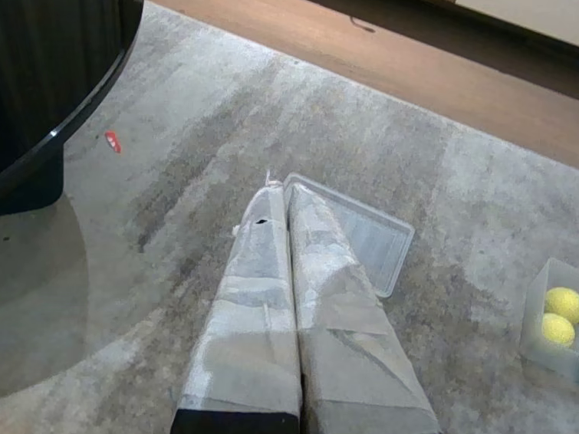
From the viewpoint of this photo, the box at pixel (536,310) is 0.875 metres away.
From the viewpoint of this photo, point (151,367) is 0.721 metres away.
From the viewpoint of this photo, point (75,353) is 0.708 metres away.
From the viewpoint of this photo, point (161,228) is 0.881 metres away.
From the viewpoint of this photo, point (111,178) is 0.931 metres away.
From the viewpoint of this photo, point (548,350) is 0.834 metres away.
